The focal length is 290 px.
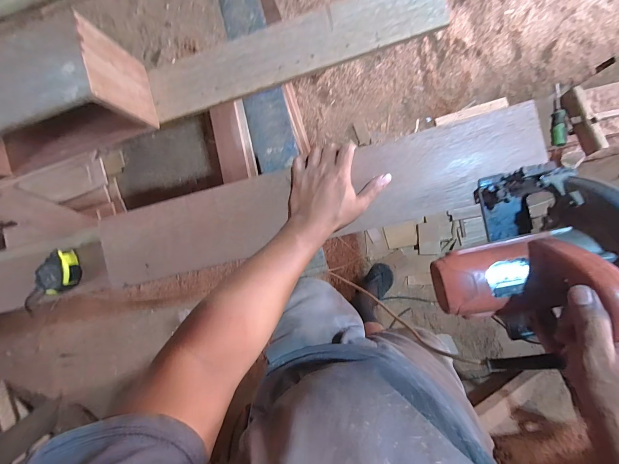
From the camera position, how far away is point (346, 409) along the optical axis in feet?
0.856

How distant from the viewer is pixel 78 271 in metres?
0.554

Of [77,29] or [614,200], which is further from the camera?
[77,29]

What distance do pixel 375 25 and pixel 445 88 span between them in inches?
33.45

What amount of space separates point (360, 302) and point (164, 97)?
103.0cm

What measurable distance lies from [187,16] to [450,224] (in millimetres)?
1424

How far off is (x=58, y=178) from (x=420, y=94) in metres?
1.540

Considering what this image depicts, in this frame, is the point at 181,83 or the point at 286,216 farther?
the point at 181,83

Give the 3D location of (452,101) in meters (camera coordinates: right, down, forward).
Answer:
(0.586, -0.536, 1.169)

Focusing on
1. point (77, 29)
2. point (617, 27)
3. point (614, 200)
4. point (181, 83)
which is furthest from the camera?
point (617, 27)

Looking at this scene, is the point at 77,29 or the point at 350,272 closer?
the point at 77,29

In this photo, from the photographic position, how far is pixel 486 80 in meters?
1.141

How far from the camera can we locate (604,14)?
1.079 meters

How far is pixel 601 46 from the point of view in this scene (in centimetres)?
108.1

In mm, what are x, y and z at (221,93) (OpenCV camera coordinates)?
(-163, -258, 528)

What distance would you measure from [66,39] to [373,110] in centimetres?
105.9

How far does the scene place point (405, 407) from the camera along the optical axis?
290mm

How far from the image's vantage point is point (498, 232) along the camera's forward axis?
43.7 centimetres

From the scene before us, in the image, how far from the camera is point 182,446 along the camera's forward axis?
201 mm

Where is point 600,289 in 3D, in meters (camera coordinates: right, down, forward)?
(0.275, 0.054, 0.269)

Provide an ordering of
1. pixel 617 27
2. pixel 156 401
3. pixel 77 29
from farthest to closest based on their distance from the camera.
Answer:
1. pixel 617 27
2. pixel 77 29
3. pixel 156 401

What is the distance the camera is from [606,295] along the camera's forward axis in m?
0.265

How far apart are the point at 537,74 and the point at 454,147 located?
103.1cm
